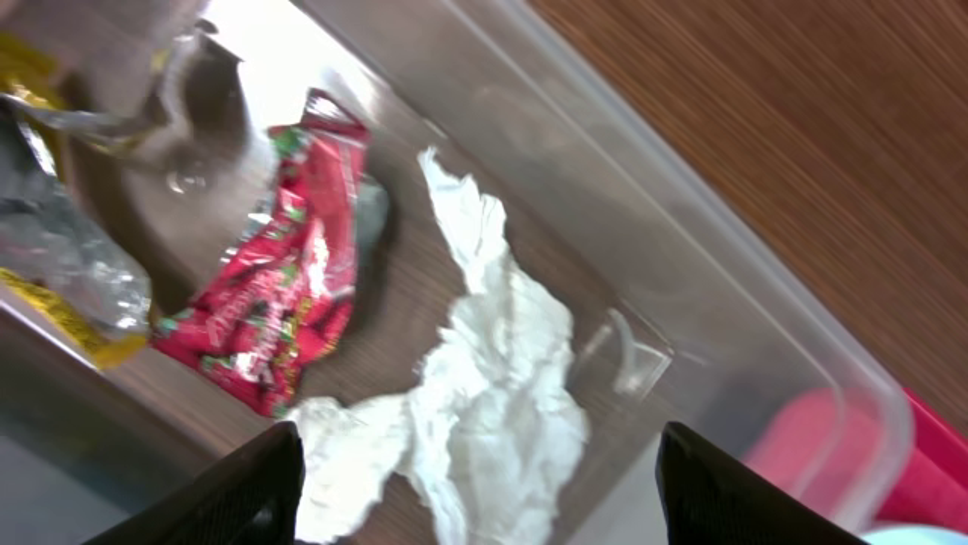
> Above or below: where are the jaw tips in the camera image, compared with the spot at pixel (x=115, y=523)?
Above.
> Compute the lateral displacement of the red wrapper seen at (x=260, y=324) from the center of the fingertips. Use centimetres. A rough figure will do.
Left: 8 cm.
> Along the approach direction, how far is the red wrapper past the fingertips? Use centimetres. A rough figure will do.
9 cm.
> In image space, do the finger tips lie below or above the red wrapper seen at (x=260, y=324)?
Below.
